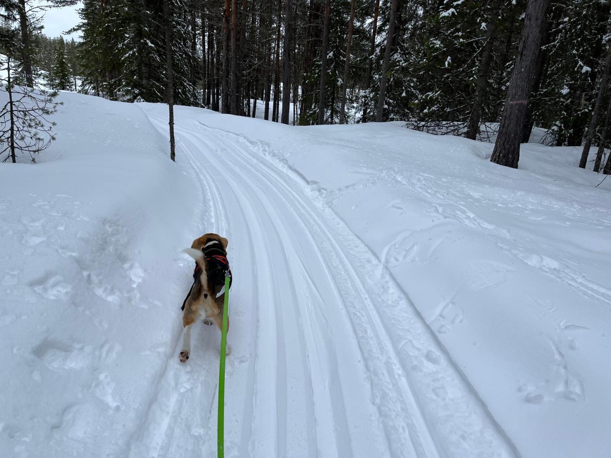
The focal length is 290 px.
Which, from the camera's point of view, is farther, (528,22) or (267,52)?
(267,52)

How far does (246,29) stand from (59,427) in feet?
84.2

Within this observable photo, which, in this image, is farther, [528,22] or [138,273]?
[528,22]

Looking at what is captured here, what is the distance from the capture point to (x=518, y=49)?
838cm

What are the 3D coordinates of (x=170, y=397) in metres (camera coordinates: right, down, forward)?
(-1.12, 1.40, 2.43)

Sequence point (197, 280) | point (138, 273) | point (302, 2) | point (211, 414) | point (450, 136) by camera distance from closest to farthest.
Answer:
point (211, 414)
point (197, 280)
point (138, 273)
point (450, 136)
point (302, 2)

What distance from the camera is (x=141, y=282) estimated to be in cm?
349

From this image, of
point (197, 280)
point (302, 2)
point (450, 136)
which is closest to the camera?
point (197, 280)

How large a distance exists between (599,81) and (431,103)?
233 inches

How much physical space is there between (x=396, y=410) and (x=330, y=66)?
2215 centimetres

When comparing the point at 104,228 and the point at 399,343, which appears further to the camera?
the point at 104,228

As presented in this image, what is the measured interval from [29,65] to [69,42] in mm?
90738

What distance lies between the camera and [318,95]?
22750mm

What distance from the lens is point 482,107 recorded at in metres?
13.2

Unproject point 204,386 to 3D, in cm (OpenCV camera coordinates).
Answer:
(-88, 137, 255)

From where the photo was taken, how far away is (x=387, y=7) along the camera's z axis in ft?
59.5

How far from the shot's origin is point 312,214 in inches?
248

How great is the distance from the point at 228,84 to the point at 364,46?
11.8m

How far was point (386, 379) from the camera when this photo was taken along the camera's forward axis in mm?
2758

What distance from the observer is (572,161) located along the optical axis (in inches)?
464

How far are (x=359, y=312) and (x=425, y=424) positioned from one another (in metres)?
1.35

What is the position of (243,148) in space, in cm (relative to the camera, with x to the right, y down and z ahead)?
(-246, -317, 1157)

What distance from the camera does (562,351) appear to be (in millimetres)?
2641
